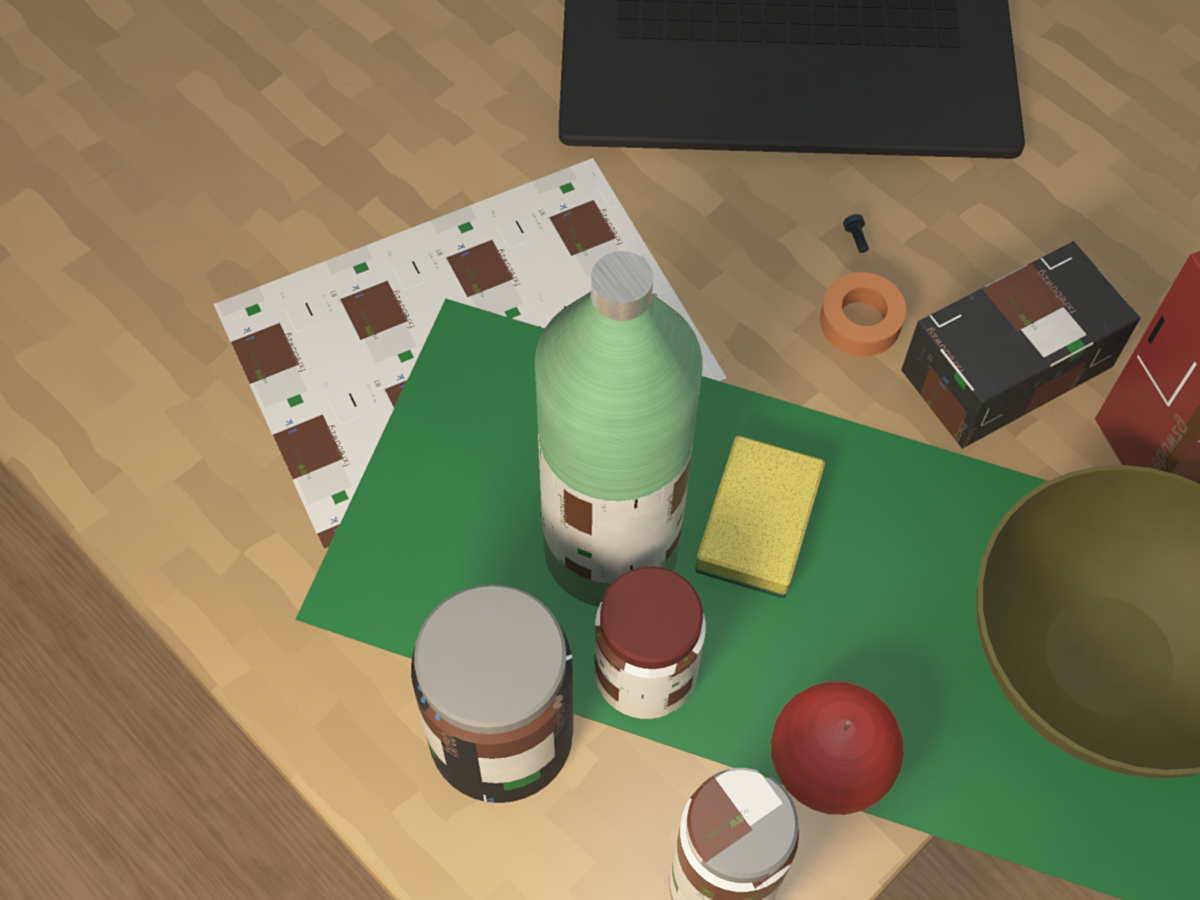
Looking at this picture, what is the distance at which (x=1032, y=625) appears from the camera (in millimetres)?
1023

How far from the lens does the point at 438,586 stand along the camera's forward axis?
3.406 feet

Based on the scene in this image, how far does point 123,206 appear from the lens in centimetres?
117.6

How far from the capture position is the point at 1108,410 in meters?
1.079

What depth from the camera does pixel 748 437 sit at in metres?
1.091

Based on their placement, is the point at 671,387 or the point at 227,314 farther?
the point at 227,314

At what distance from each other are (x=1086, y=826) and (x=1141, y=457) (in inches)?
9.65

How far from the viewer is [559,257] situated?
1.159 metres

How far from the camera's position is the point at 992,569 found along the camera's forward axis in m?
0.995

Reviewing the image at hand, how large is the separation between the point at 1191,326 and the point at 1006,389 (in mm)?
128

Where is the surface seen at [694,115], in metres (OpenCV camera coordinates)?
(0.071, -0.250, 1.206)

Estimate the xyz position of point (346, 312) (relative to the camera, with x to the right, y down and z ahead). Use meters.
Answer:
(-0.178, -0.097, 1.135)

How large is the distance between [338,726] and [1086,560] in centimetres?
48.5

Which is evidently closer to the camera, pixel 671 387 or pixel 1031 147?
pixel 671 387

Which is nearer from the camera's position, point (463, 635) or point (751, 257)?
point (463, 635)

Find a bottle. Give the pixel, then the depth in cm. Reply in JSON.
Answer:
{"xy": [614, 429], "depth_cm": 82.5}

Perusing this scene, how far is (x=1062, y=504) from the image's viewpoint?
101.6 cm

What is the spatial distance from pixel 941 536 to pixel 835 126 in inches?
13.15
